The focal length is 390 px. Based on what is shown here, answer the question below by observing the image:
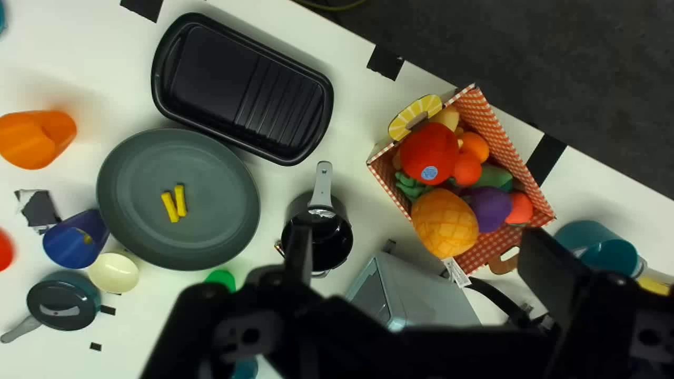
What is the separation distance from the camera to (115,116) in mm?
582

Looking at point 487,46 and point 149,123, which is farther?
point 487,46

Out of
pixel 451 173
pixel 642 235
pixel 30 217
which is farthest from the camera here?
pixel 642 235

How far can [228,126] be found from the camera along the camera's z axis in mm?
592

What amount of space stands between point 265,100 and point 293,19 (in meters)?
0.122

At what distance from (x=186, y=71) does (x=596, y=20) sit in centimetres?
141.1

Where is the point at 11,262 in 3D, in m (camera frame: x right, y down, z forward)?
(-0.562, 0.124, 0.664)

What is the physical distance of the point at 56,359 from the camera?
0.764 meters

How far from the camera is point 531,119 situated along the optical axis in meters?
1.449

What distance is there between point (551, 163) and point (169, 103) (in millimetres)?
625

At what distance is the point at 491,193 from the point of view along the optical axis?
563 millimetres

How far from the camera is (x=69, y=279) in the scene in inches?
26.20

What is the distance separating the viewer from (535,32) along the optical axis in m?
1.334

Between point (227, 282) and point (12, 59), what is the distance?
452 millimetres

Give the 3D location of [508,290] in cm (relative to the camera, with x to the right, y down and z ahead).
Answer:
(33.5, 19.8, 76.4)

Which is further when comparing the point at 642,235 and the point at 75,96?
the point at 642,235

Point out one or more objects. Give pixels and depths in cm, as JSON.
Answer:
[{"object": "black ridged tray", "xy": [242, 89], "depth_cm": 57.2}, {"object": "dark blue cup", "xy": [73, 245], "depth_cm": 58.4}, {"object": "cream bowl", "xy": [114, 272], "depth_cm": 66.7}]

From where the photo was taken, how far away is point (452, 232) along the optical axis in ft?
1.692
